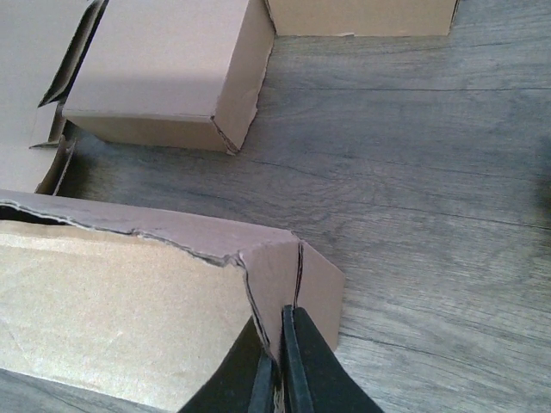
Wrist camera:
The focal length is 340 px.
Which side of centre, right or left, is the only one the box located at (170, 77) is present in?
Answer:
left
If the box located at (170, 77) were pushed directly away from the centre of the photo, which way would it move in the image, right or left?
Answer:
left
